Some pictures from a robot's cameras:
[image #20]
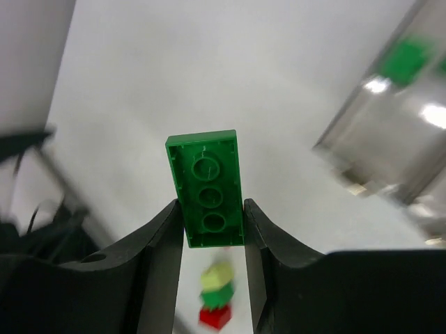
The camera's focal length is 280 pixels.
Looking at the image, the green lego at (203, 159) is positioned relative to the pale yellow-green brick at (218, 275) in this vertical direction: up.
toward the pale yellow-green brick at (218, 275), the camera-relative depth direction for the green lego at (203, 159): farther
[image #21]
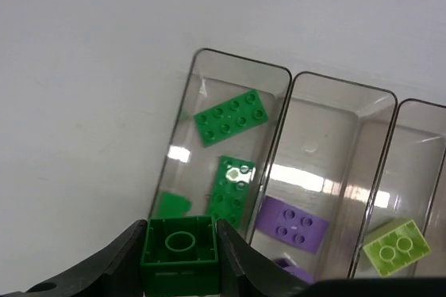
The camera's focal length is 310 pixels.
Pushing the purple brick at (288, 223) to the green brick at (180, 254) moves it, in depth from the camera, closer
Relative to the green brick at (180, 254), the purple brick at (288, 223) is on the right in the image.
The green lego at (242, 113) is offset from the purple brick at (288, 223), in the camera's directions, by 37 millimeters to the left, 99 millimeters up and 14 millimeters forward.
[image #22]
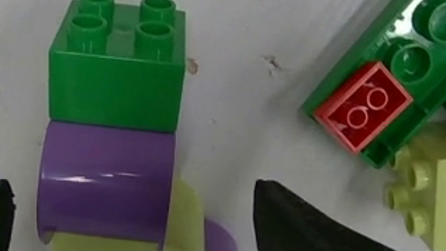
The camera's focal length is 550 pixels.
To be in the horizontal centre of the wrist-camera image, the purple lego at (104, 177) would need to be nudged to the right.
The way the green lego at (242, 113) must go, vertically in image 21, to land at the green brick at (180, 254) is down.
